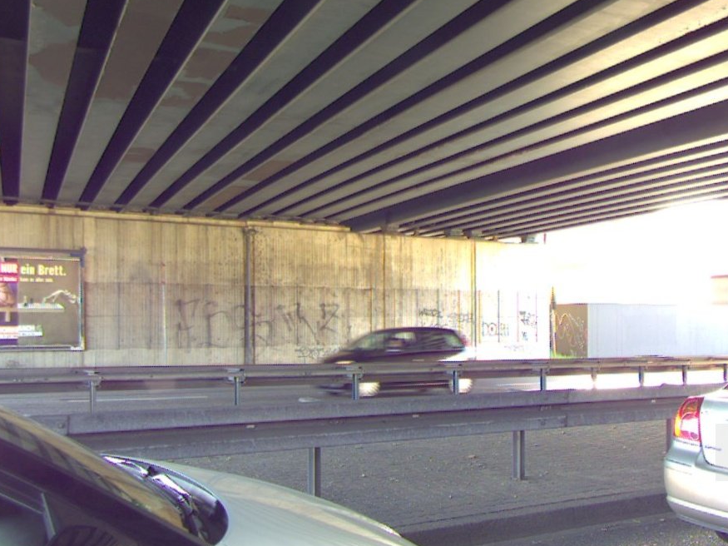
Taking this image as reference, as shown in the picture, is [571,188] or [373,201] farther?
[373,201]

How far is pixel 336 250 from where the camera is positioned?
96.5ft

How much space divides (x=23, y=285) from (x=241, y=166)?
7.97 m

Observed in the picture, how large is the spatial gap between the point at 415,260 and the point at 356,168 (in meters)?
9.46

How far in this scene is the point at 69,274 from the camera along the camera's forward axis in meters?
24.4

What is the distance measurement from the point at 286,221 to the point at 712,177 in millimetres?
13471

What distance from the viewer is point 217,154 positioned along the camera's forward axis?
748 inches

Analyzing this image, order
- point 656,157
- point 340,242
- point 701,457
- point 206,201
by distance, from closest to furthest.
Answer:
point 701,457, point 656,157, point 206,201, point 340,242

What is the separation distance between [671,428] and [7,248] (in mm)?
22198

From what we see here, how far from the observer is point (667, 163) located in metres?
20.7

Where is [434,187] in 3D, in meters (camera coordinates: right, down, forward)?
(2.34, -2.72, 27.75)

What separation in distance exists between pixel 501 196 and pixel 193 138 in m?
11.8

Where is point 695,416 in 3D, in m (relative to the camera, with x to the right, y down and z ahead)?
(1.98, 0.83, 4.90)

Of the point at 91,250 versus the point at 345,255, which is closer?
the point at 91,250

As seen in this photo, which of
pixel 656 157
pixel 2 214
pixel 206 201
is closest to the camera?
pixel 656 157

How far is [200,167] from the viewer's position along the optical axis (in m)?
20.7

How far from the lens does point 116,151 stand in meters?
18.6

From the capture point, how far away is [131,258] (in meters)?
25.5

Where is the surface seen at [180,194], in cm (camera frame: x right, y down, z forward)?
(-555, -227, 2477)

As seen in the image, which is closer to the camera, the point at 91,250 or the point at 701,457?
the point at 701,457

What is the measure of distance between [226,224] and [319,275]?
12.7ft

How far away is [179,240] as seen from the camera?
1036 inches

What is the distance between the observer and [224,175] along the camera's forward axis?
23.8 meters
